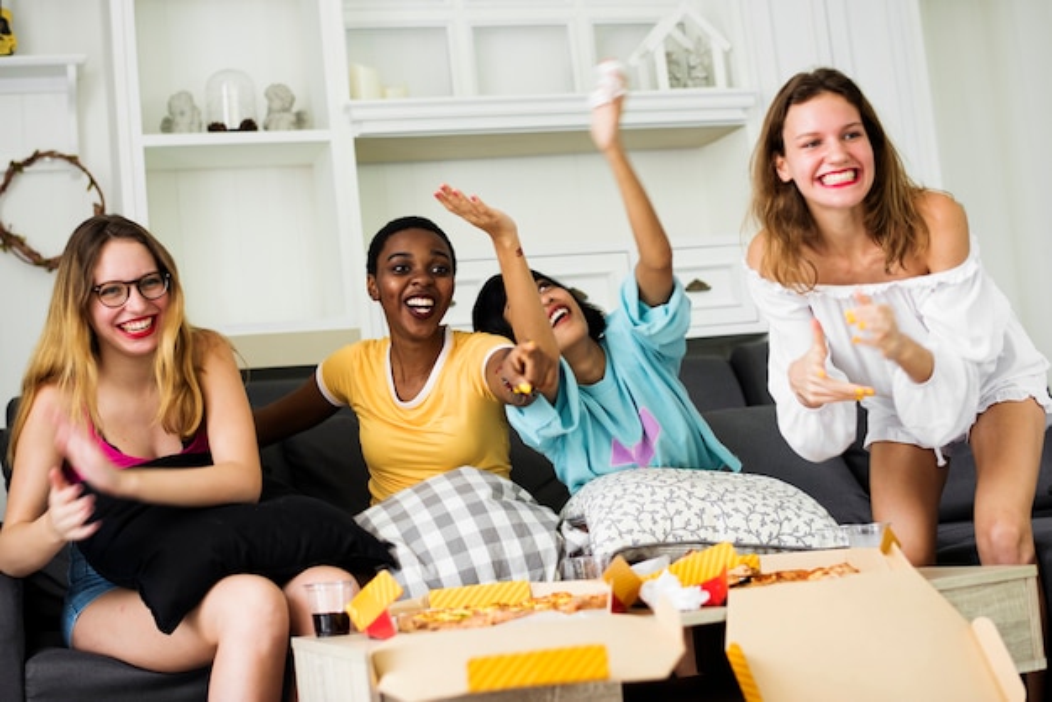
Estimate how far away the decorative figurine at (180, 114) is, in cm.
342.4
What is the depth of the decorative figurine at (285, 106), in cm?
349.6
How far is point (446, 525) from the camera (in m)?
2.055
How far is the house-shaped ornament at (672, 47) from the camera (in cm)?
370.5
